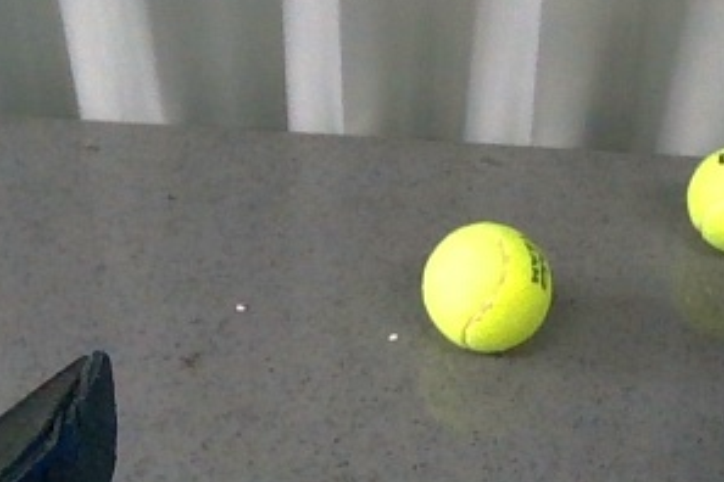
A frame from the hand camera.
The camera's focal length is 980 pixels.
Question: distance camera the Wilson ball seen at [483, 276]
(in centimetres) No need to be exact. Leave out the unit.
Answer: 49

Question: How wide is the Wilson ball seen at [483, 276] from the gripper's point of view, in centimetres? No need to be exact. Leave out the unit.
Answer: 7

